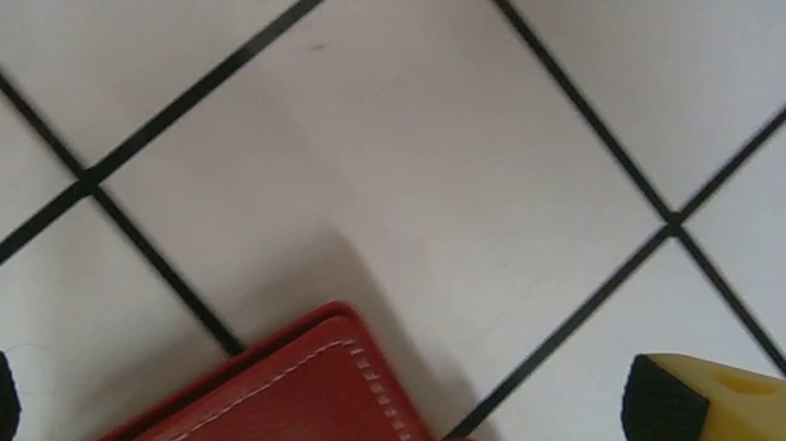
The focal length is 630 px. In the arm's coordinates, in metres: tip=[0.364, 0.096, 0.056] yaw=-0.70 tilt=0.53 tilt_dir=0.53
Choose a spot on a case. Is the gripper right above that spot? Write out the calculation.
Case: at (281, 438)
Spot straight below the gripper: (282, 327)
Gap right in the picture: about -0.001 m
Gap up in the picture: about -0.020 m
Picture right, in the arm's axes = (cos(yaw), sin(yaw)) = (cos(-0.70), sin(-0.70)) = (0.765, -0.644)
Picture up, in the arm's axes = (-sin(yaw), cos(yaw)) = (0.644, 0.765)
Move = gap right * picture right + gap up * picture up = -0.001 * (0.765, -0.644) + (-0.020) * (0.644, 0.765) = (-0.014, -0.015) m
Target = tip + move = (0.364, 0.096) + (-0.014, -0.015) = (0.350, 0.081) m
Length of the move = sqrt((-0.014)^2 + (-0.015)^2) = 0.021 m
Lined up (within 0.02 m)? 0.021 >= 0.02, so no
